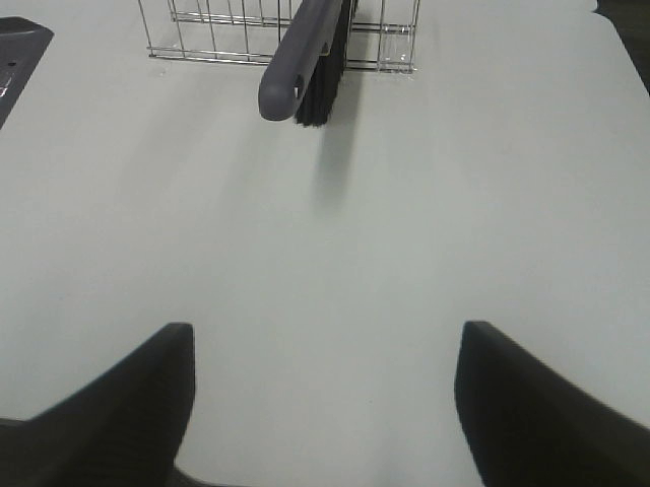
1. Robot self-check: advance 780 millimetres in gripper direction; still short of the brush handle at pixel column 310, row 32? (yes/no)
no
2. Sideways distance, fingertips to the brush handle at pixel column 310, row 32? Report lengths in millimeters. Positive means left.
5
